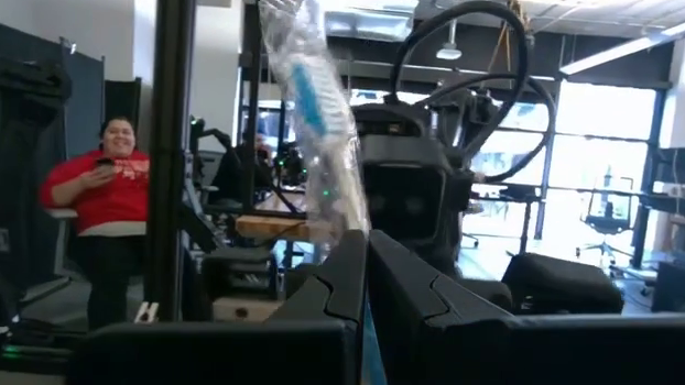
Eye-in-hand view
Input: Not the pixel distance, the real one: how far is the spot at (658, 109) from the wrapped blue-and-white toothbrush at (315, 113)?
Output: 18.5 feet
Input: Looking at this photo, would you say the wrapped blue-and-white toothbrush at (315, 113) is nearer to the camera than the spot at (575, 285)? True or false?
Output: true
Input: Tell me: the spot at (123, 59) or the spot at (665, 30), which is nearer the camera?
Output: the spot at (123, 59)
